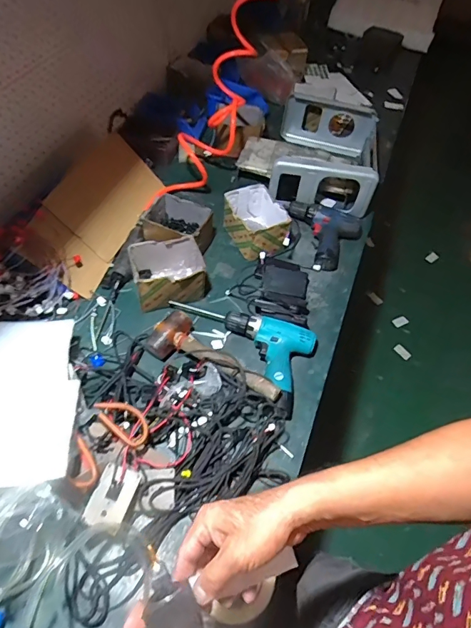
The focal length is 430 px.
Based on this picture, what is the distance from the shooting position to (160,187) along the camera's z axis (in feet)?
3.575

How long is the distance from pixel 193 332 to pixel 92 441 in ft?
0.960

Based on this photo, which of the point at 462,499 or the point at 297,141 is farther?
the point at 297,141

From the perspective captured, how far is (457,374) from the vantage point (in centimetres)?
180.2

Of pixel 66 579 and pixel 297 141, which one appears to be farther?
pixel 297 141

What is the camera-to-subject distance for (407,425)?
1701 mm

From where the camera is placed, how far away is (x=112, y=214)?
1099 millimetres

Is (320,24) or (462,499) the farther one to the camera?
(320,24)

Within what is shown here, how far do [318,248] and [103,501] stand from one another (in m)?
0.695

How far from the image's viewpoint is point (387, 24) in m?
1.597

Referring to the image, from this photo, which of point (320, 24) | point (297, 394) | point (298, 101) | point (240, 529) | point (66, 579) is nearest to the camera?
point (240, 529)

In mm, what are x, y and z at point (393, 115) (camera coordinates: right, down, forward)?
(539, -678, 1461)

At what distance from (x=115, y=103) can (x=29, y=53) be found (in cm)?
34.8

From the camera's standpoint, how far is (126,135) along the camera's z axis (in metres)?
1.199

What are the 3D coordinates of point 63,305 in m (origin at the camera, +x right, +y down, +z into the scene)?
(-0.358, -0.017, 0.892)

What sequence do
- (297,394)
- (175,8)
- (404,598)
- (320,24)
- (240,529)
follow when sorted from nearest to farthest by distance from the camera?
(404,598), (240,529), (297,394), (175,8), (320,24)

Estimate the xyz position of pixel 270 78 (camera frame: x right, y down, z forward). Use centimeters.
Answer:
(11.5, -78.4, 142.9)

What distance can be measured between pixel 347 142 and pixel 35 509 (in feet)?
3.948

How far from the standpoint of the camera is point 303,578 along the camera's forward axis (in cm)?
84.3

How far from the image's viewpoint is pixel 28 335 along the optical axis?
2.471 feet

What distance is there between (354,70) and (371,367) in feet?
3.752

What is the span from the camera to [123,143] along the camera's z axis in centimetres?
103.6

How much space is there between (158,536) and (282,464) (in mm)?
227
